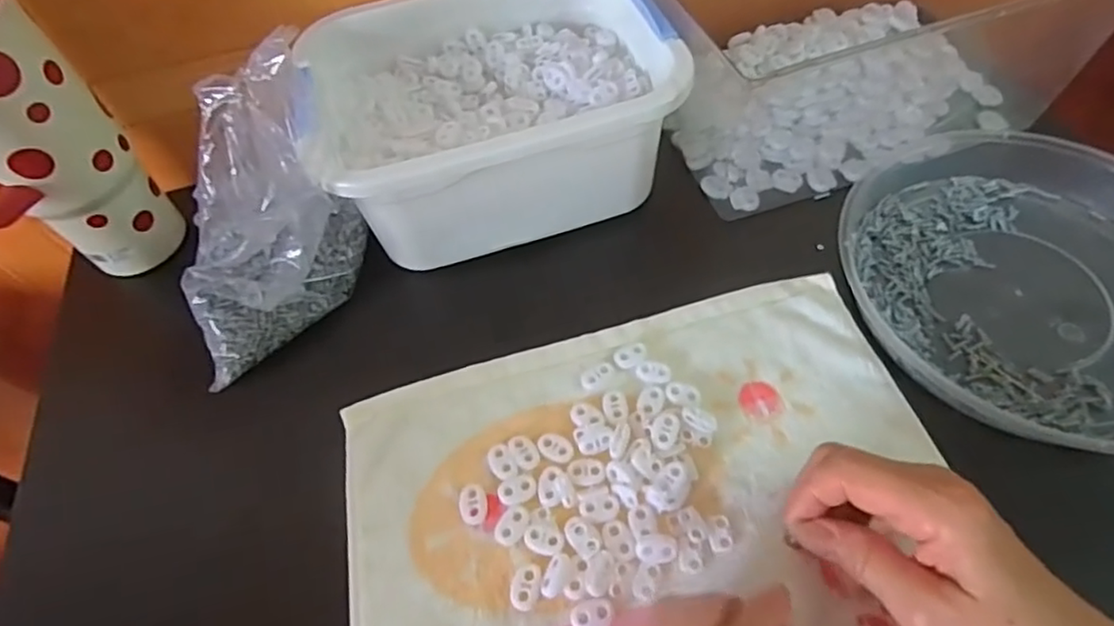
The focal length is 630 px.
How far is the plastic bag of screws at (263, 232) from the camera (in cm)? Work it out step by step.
Opposite edges: (290, 28), (215, 392)
Physical size ~ 24.3 cm
Size in pixels = sqrt((290 - 215)**2 + (392 - 28)**2) = 372 px
Distance from the camera = focal length * physical size / size in pixels = 630 * 24.3 / 372 = 41.2 cm
